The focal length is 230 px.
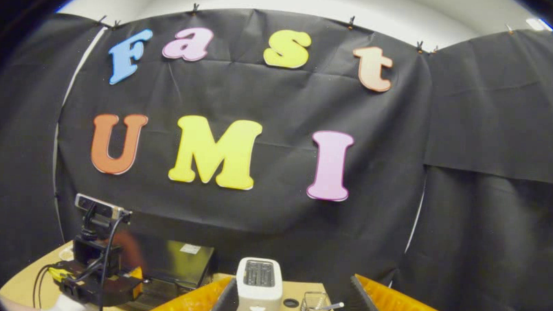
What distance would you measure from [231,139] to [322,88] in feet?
1.441

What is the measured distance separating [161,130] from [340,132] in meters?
0.736

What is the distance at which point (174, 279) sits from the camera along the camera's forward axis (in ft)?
1.265

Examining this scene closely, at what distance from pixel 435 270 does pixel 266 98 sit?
103.9 cm

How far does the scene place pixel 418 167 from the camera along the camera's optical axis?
0.843 meters

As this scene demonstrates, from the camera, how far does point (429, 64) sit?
93.1 centimetres

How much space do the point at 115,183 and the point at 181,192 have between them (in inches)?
13.95

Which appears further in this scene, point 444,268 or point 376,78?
point 376,78

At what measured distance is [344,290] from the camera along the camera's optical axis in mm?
771

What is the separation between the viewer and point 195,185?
82.2cm

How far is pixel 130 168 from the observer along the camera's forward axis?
31.94 inches

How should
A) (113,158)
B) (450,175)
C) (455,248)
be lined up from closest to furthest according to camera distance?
(455,248) → (450,175) → (113,158)

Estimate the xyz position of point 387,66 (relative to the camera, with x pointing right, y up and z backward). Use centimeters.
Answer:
(52.5, 52.8, -91.2)

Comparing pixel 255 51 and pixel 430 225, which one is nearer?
pixel 430 225

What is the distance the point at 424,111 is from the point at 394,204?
0.540 metres

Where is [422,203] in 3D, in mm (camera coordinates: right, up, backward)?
(639, -209, -785)

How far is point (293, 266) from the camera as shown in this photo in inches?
30.69

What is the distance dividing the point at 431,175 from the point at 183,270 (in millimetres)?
997

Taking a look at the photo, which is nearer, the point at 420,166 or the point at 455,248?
the point at 455,248

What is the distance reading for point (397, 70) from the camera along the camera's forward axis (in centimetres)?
91.2

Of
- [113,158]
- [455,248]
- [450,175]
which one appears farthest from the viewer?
[113,158]

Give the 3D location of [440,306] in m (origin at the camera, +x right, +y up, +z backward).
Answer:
(0.616, -0.593, -0.444)

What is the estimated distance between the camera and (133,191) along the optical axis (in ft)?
2.623
